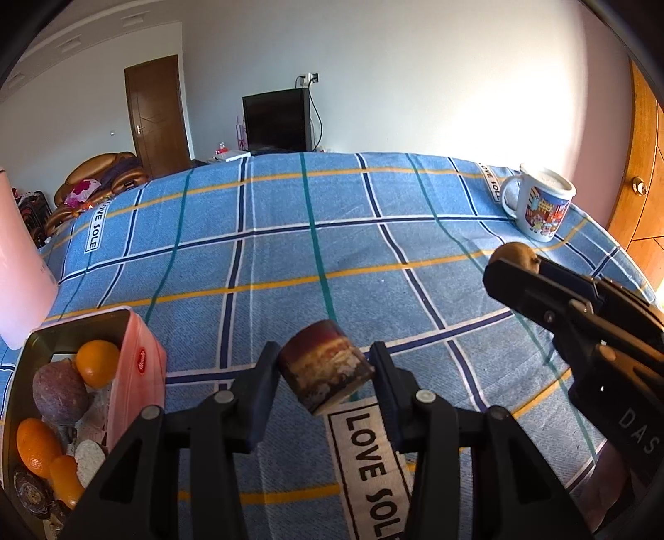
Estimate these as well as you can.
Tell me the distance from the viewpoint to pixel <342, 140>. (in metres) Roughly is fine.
1.35
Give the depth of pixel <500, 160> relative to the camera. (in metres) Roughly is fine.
0.79
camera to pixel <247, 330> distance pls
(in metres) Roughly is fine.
0.17
